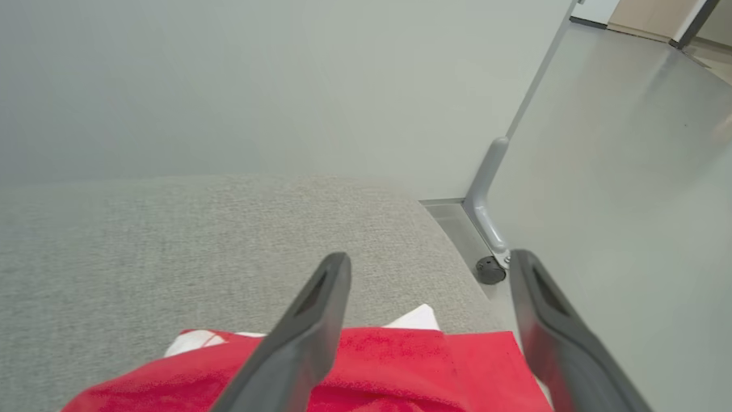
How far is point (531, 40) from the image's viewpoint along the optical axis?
65.4cm

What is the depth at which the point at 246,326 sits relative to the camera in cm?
24.4

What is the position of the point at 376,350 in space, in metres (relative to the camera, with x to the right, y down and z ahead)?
(0.006, 0.083, 0.225)

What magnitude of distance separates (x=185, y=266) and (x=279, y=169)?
43.4cm

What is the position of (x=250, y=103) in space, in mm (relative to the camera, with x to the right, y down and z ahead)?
(-162, -144, 595)

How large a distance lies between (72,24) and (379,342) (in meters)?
0.492

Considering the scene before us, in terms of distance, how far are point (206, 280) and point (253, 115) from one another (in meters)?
0.395

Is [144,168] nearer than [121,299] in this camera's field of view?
No

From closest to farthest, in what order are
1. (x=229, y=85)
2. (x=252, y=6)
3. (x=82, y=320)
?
(x=82, y=320)
(x=252, y=6)
(x=229, y=85)

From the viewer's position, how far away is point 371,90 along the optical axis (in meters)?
0.636

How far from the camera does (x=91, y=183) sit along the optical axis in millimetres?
327

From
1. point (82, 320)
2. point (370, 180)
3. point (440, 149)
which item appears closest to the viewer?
point (82, 320)

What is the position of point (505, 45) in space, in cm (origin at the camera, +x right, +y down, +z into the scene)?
(22.9, -26.3, 64.6)

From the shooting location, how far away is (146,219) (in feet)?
0.972

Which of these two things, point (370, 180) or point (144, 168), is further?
point (144, 168)

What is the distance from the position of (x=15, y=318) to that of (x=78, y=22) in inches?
15.10

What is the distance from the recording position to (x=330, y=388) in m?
0.198

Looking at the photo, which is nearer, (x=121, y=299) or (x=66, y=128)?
(x=121, y=299)

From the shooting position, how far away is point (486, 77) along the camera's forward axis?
2.231 ft

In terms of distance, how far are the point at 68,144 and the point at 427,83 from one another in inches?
20.08

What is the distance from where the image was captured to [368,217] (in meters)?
0.350

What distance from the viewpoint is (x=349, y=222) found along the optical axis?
340 millimetres

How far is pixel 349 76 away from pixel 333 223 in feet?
1.131
